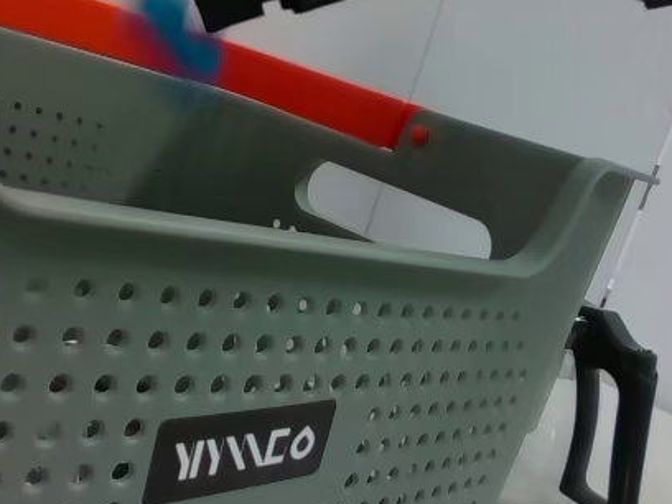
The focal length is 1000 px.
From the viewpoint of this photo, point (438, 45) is 25.4 inches away.
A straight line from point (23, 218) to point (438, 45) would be 19.8 inches long.
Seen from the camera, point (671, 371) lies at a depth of 36.8 inches.
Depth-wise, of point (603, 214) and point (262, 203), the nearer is point (603, 214).
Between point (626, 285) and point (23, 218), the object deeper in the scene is point (626, 285).
